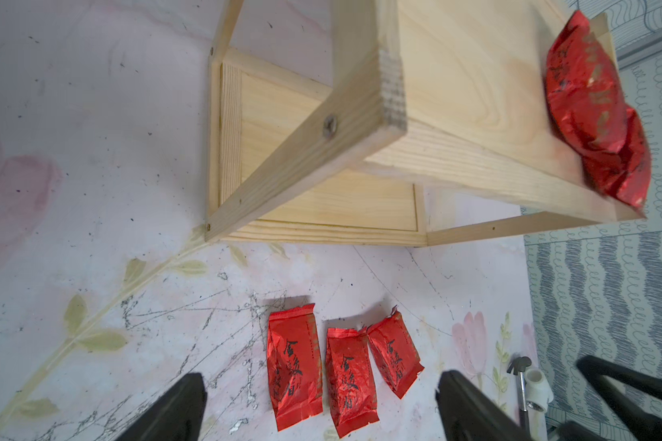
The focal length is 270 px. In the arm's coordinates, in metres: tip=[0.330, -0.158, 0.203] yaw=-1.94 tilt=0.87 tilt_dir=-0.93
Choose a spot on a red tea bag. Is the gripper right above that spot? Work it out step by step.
Red tea bag: at (293, 338)
Going straight down, the gripper lands at: (214, 335)
Offset right in the picture ≈ 0.071 m
Offset up in the picture ≈ -0.005 m
Picture right, in the arm's axes = (cos(yaw), sin(yaw)) = (cos(-1.94), sin(-1.94)) = (-0.361, -0.933)
Picture up, in the arm's axes = (-sin(yaw), cos(yaw)) = (0.933, -0.361)
Move = offset right × picture right + offset up × picture up = 0.071 × (-0.361, -0.933) + (-0.005) × (0.933, -0.361) = (-0.030, -0.064) m
Goal = tip + move = (0.330, -0.158) + (-0.030, -0.064) = (0.300, -0.222) m
Distance to move = √((-0.030)² + (-0.064)²) = 0.071 m
Lined up (within 0.02 m)? 0.071 ≥ 0.02, so no
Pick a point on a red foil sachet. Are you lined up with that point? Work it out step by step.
Red foil sachet: at (349, 370)
Going straight down, the gripper lands at: (214, 335)
Offset right in the picture ≈ 0.136 m
Offset up in the picture ≈ -0.038 m
Picture right, in the arm's axes = (cos(yaw), sin(yaw)) = (cos(-1.94), sin(-1.94)) = (-0.361, -0.933)
Picture up, in the arm's axes = (-sin(yaw), cos(yaw)) = (0.933, -0.361)
Move = offset right × picture right + offset up × picture up = 0.136 × (-0.361, -0.933) + (-0.038) × (0.933, -0.361) = (-0.085, -0.113) m
Goal = tip + move = (0.330, -0.158) + (-0.085, -0.113) = (0.245, -0.271) m
Distance to move = √((-0.085)² + (-0.113)²) = 0.141 m
Lined up (within 0.02 m)? 0.141 ≥ 0.02, so no
